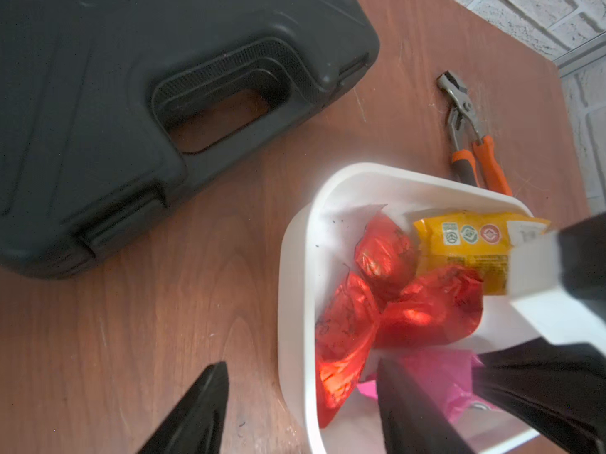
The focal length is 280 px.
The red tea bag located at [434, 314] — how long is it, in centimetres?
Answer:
7.2 cm
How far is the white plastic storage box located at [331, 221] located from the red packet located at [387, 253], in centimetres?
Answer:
4.8 cm
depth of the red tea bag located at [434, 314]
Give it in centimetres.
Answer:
19.1 cm
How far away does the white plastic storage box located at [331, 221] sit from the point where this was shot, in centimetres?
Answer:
22.1 cm
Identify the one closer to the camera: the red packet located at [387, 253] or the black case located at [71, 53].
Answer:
The black case
